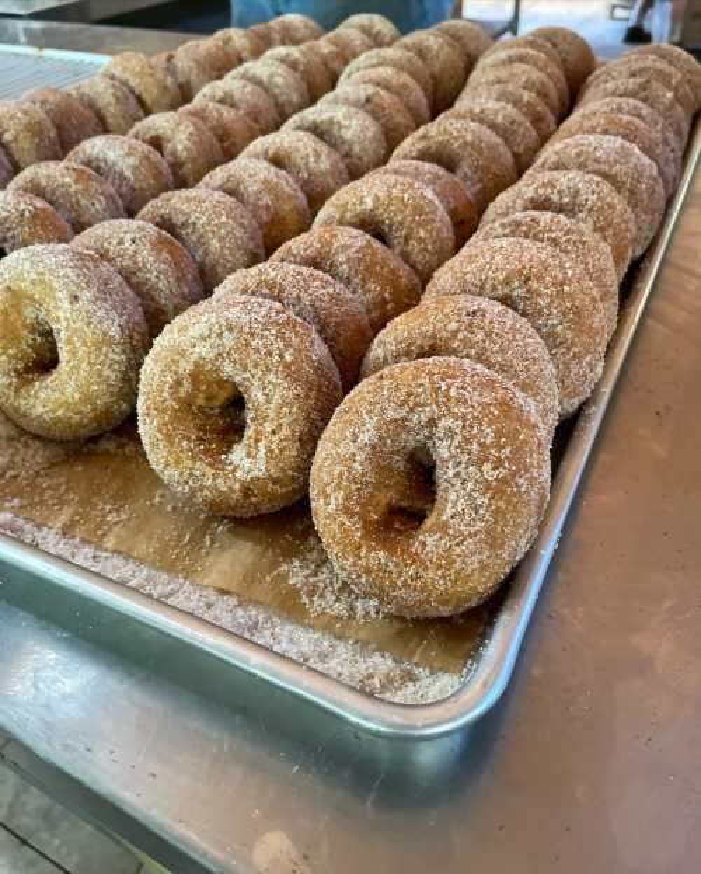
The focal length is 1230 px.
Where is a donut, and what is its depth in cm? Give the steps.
Position in the image: (433, 501)
Edges: (389, 608), (473, 364)
Size in the image = √((473 - 389)² + (608 - 364)²) = 258 px
True size ≈ 8.3 cm
Distance = focal length × true size / size in the image = 1230 × 8.3 / 258 = 39.6 cm
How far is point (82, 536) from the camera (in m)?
0.457
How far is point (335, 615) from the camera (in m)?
0.416
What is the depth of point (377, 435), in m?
0.397
